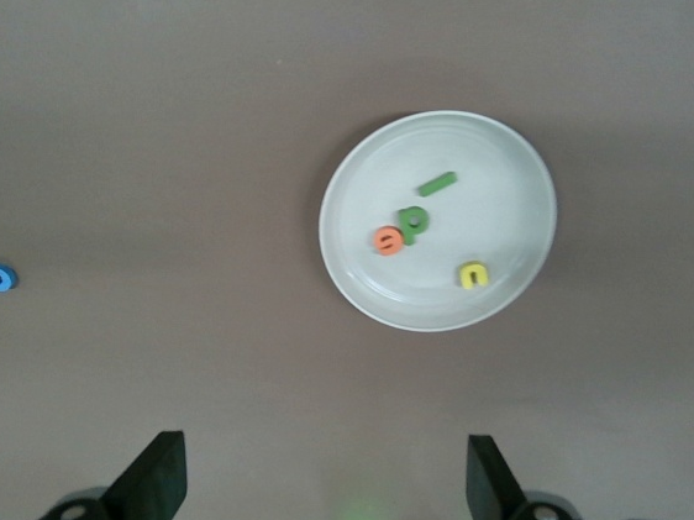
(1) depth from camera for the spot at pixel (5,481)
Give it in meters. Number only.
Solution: 0.564
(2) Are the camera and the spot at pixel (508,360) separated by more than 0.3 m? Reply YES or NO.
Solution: YES.
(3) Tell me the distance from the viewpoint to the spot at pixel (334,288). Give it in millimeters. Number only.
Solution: 453
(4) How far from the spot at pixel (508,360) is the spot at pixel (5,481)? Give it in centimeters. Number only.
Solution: 59.4
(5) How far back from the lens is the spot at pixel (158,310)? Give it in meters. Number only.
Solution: 0.464
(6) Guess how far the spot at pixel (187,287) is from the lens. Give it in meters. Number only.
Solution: 0.454
